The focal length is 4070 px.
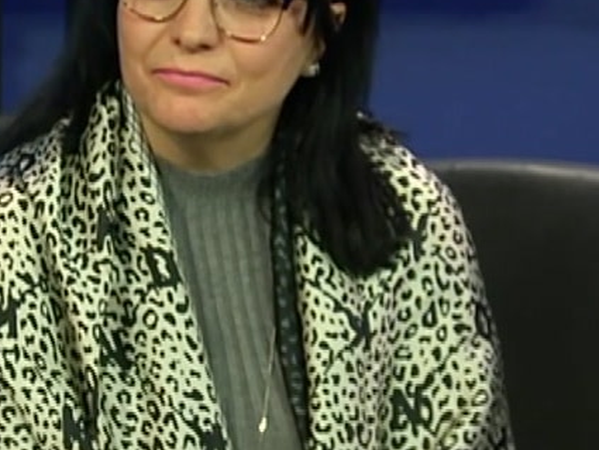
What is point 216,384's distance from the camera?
3.42 metres

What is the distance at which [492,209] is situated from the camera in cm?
378

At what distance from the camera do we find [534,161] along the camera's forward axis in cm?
380

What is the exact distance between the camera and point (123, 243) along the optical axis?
133 inches

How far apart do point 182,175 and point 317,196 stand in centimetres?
12

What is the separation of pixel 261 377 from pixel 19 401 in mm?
281

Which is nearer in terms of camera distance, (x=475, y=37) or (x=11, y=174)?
(x=11, y=174)

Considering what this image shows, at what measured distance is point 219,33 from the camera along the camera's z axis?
10.9ft

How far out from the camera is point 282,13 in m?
3.36

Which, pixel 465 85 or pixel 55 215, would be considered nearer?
pixel 55 215

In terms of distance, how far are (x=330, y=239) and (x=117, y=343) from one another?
0.81 feet

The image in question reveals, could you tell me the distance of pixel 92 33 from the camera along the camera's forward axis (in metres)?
3.50

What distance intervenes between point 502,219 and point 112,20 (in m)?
0.48

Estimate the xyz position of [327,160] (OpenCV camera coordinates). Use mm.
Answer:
(25, -57, 3552)

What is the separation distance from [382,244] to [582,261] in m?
0.28

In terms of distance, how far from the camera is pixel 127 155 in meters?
3.40

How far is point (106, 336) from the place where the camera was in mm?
3307

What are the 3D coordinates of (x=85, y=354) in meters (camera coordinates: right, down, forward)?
(-0.17, 0.10, 3.29)

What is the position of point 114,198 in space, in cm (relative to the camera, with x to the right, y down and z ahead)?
(-15, -2, 338)

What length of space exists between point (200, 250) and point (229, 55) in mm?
228
